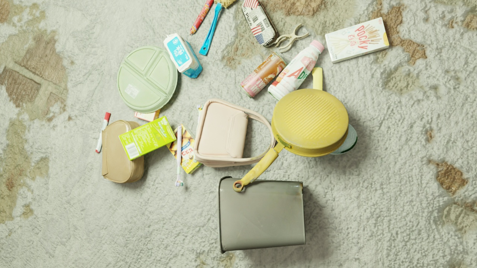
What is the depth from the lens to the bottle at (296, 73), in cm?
98.6
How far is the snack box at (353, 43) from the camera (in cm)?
96.0
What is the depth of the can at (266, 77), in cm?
101.7
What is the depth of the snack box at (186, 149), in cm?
108.8
